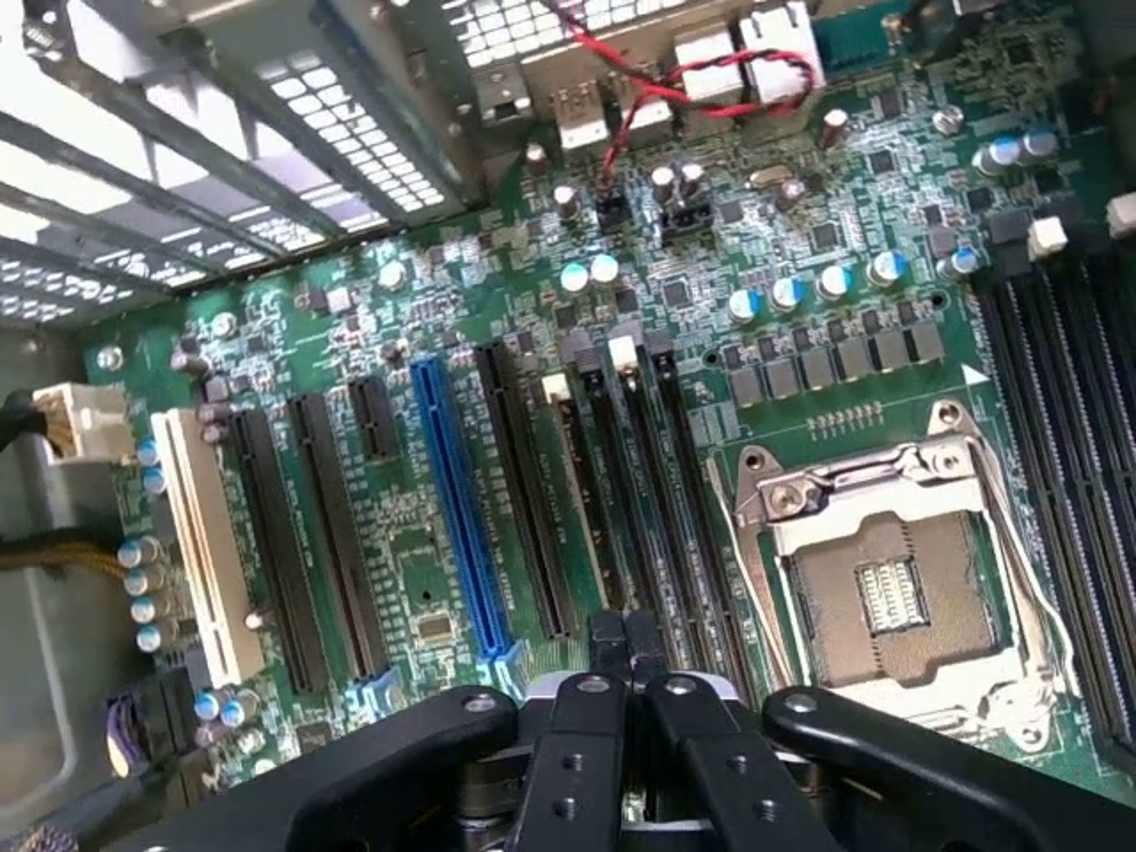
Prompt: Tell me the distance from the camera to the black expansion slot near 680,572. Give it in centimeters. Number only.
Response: 20.4

